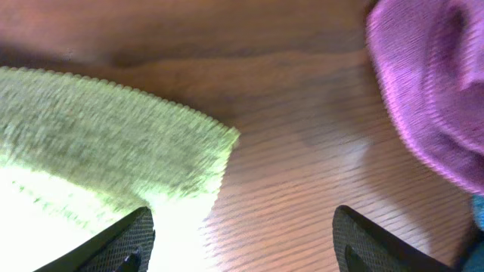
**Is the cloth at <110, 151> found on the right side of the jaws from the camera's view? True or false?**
false

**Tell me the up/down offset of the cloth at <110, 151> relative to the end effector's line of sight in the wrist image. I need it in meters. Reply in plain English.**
Around 0.027 metres up, I think.

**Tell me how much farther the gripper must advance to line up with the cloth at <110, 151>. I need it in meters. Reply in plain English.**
Roughly 0.009 metres ahead of the tips.

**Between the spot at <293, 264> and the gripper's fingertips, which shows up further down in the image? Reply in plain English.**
The spot at <293, 264> is further down in the image.

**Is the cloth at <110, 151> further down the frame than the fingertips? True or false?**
False.

